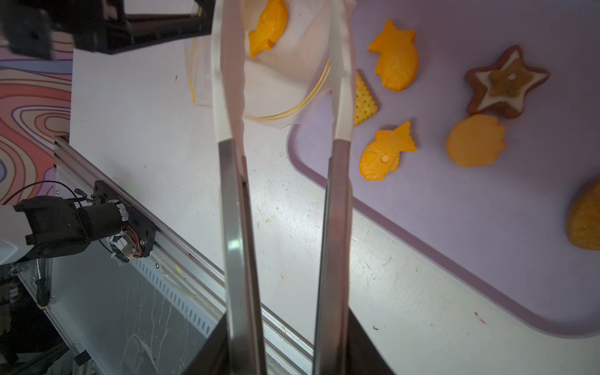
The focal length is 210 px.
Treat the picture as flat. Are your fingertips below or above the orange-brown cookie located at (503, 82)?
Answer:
Below
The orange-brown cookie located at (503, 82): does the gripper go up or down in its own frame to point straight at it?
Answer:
Up
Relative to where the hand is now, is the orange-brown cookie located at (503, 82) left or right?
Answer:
Right
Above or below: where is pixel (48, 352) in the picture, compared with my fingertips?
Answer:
Below
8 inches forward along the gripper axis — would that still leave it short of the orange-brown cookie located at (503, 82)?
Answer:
No
